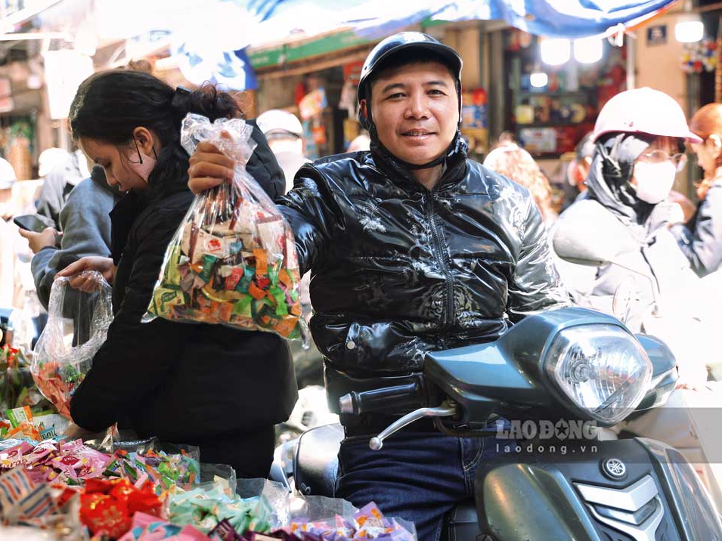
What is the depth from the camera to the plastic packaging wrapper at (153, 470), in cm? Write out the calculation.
Opposite edges: (105, 468), (200, 474)
Real span parallel to the image plane ≈ 24.0 cm
Span in pixels = √((200 - 105)² + (474 - 468)²) = 95 px
Focal length ≈ 930 px
Distance from the camera = focal length · real span / span in pixels = 930 · 24.0 / 95 = 234.9 cm
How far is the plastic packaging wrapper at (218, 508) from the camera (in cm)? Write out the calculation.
Opposite edges: (167, 508), (269, 508)
Real span parallel to the image plane ≈ 20.8 cm
Span in pixels = 269 - 167 = 102 px
Distance from the camera = focal length · real span / span in pixels = 930 · 20.8 / 102 = 189.6 cm
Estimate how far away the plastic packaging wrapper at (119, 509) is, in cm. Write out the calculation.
Opposite edges: (79, 510), (162, 510)
Real span parallel to the image plane ≈ 15.1 cm
Span in pixels = 162 - 79 = 83 px
Distance from the camera = focal length · real span / span in pixels = 930 · 15.1 / 83 = 169.2 cm
